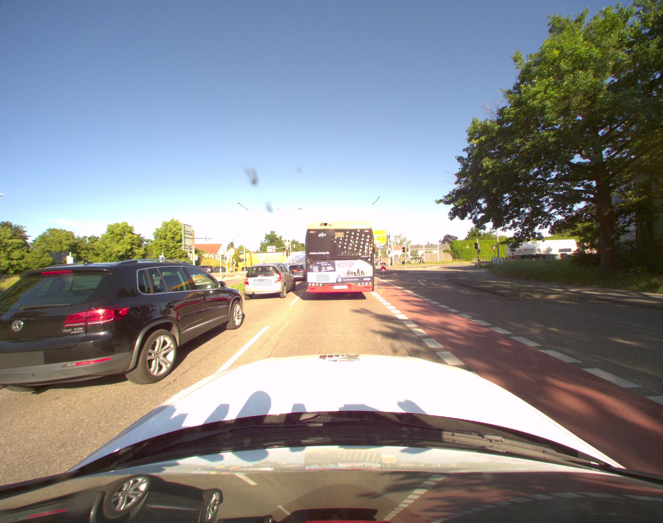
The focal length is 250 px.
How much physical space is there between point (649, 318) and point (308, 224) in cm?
949

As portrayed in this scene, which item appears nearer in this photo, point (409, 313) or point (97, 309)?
point (97, 309)

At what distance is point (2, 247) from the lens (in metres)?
53.1

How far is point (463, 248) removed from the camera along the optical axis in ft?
210

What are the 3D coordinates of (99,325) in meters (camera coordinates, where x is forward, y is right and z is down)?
(2.79, -2.66, 0.73)

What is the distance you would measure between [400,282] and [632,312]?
439 inches

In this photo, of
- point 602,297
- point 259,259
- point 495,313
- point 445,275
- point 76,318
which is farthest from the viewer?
point 259,259

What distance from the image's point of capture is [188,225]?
32395 millimetres

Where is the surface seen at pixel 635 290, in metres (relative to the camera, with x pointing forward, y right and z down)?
(9.00, 10.85, 1.08)

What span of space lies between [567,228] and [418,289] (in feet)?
38.2

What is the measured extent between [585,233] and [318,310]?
62.1 feet

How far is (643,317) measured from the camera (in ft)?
19.8

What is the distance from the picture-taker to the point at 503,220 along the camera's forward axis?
52.9 feet

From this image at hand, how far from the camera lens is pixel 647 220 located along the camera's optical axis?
14749 millimetres

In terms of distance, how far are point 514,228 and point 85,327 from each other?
19338 mm

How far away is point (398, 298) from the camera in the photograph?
32.4ft

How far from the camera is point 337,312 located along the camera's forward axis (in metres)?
9.05

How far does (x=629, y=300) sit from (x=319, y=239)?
974cm

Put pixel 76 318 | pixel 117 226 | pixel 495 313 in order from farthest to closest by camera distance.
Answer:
1. pixel 117 226
2. pixel 495 313
3. pixel 76 318

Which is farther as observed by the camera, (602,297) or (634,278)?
(634,278)

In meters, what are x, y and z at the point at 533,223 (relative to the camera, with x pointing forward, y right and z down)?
(15.59, 12.41, -2.29)

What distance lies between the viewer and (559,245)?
128ft

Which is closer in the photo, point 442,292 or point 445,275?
point 442,292
